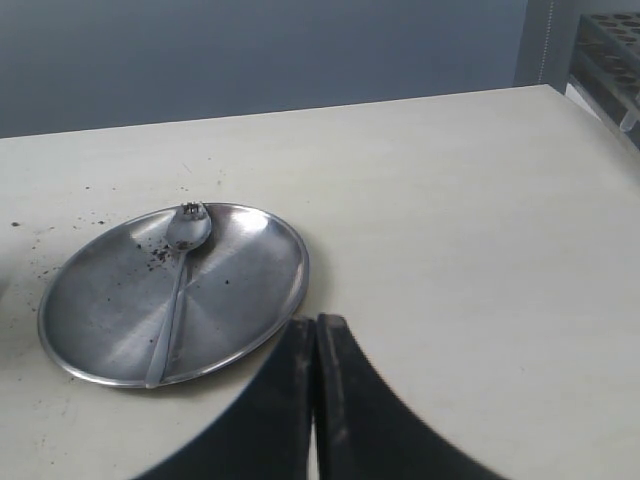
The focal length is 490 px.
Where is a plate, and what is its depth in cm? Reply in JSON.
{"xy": [151, 253], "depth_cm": 43.6}
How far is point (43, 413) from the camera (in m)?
0.32
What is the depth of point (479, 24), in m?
0.83
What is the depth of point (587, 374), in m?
0.31
